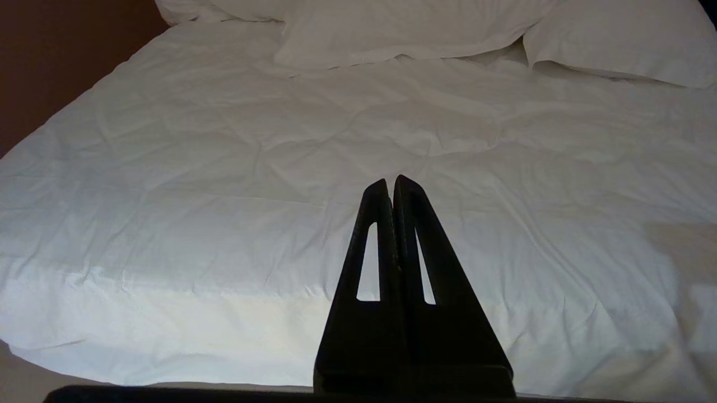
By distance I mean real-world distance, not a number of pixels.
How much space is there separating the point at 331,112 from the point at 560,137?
443 mm

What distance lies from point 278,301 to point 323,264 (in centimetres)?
7.7

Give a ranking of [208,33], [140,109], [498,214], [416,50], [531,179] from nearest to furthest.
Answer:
[498,214]
[531,179]
[140,109]
[416,50]
[208,33]

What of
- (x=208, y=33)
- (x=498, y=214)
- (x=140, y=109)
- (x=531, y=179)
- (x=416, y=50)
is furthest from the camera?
(x=208, y=33)

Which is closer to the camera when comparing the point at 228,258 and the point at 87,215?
the point at 228,258

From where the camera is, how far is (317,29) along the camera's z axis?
0.904m

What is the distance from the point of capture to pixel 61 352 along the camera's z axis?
2.078ft

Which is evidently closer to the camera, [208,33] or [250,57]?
[250,57]

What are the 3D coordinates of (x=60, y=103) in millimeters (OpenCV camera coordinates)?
(-1325, -461, 1600)

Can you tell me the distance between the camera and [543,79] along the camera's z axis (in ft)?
2.727

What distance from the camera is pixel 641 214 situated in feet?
1.743

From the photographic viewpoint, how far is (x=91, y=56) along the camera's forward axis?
174.5 centimetres

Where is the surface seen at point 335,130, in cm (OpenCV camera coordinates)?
(-4.8, -15.0, 71.1)

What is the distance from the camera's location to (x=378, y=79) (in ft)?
2.814

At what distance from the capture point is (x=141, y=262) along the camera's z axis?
51.6cm

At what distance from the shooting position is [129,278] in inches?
20.08

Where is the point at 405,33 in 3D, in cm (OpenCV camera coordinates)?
(11.0, -43.0, 90.2)

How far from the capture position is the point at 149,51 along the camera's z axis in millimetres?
1009

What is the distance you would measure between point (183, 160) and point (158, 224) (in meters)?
0.151

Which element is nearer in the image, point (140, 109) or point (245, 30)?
point (140, 109)

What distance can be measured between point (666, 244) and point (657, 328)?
0.116m

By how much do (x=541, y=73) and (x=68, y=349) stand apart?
1108 millimetres

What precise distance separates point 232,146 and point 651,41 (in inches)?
35.62
